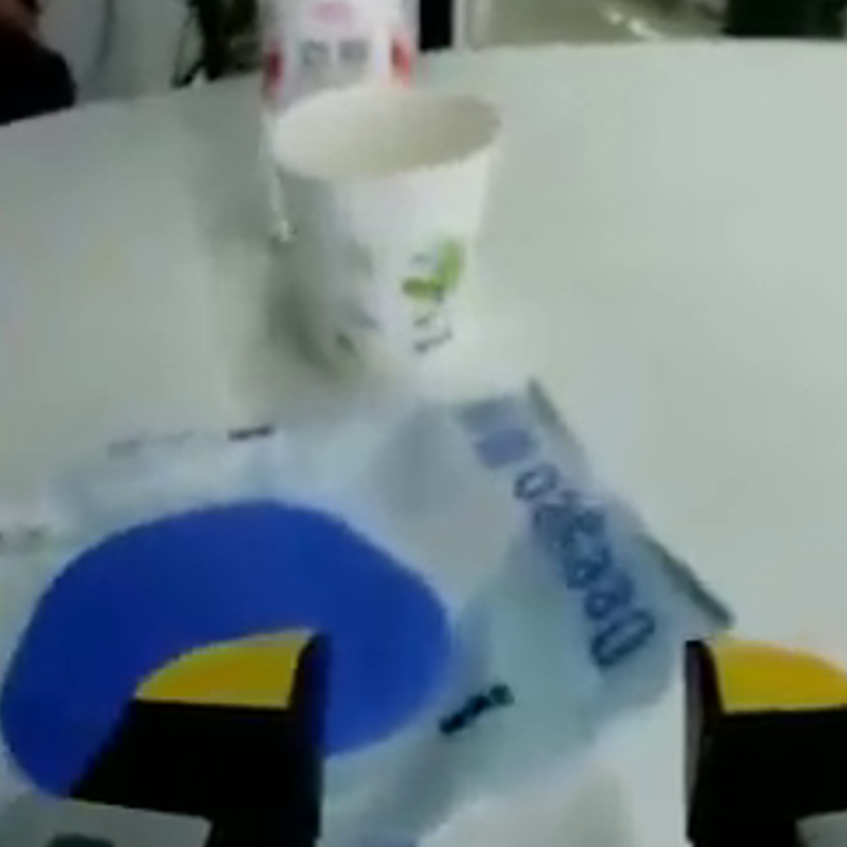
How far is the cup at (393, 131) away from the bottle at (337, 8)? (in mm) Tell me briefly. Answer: ~48 mm
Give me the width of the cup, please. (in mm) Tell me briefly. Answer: Approximately 52 mm.
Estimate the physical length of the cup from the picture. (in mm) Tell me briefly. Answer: Looks like 95 mm.
